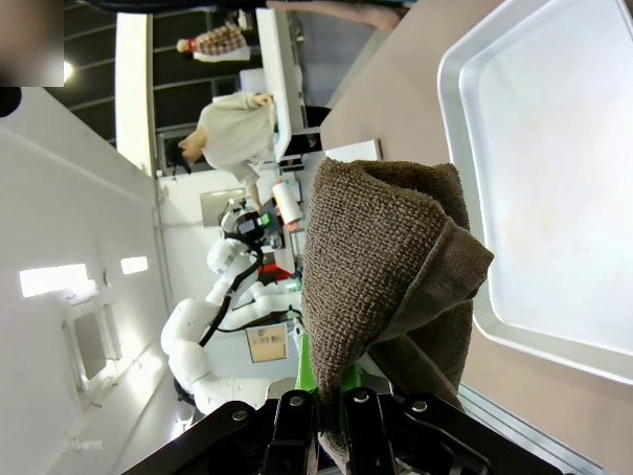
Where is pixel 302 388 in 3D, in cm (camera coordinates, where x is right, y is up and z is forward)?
(-0.4, -4.7, 11.4)

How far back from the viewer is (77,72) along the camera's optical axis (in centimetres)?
485.8

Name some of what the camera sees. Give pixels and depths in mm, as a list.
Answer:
- tray (565, 172): 306 mm

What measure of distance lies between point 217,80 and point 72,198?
377.3 centimetres

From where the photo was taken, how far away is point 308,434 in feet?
0.289

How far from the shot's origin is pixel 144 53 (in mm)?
5250

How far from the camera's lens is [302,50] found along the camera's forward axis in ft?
15.183

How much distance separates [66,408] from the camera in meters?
2.000

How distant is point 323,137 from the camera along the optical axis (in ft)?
3.867

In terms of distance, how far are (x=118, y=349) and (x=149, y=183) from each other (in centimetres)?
309.1

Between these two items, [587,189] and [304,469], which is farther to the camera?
[587,189]

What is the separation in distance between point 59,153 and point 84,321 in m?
1.415

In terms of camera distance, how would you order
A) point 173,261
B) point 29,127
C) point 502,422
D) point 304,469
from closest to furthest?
1. point 304,469
2. point 502,422
3. point 29,127
4. point 173,261

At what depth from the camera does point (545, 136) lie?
32.3 cm

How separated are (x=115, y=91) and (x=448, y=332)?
6325 mm

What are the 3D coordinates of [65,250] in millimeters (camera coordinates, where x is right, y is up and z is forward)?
(-1979, -97, 2565)

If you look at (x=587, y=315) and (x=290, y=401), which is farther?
(x=587, y=315)

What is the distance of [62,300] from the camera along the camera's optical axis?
2.352 m
